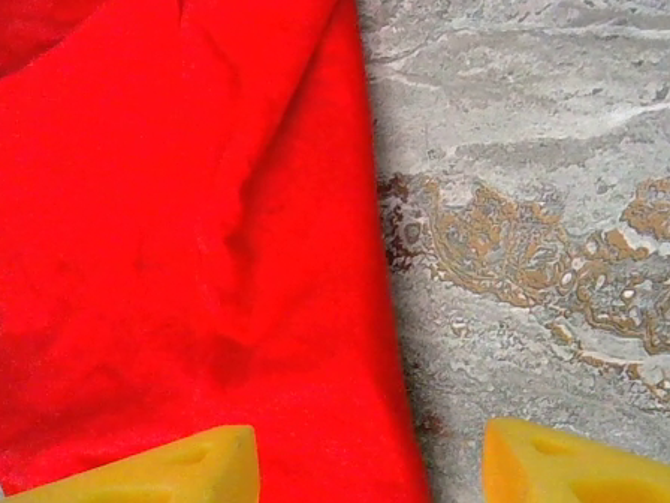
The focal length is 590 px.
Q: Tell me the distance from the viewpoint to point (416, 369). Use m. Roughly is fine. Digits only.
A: 0.16
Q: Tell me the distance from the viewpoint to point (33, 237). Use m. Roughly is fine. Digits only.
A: 0.25
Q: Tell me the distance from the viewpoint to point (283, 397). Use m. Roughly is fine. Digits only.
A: 0.18
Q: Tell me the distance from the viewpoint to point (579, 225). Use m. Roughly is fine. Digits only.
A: 0.13
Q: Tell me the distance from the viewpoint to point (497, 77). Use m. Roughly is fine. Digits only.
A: 0.14
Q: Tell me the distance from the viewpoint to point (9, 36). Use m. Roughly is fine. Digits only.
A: 0.26
